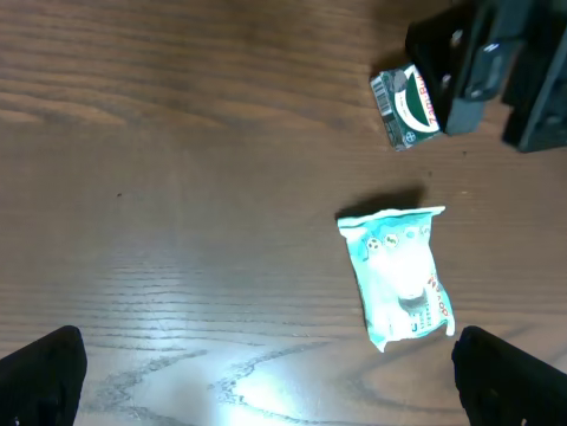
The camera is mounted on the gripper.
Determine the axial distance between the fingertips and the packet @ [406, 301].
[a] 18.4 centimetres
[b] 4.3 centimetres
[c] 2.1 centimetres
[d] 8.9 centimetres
[a]

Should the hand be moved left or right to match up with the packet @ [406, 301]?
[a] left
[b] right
[b]

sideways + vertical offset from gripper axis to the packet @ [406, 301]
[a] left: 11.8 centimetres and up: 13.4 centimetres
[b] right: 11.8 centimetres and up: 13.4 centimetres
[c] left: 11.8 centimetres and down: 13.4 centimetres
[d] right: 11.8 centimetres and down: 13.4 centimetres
[d]

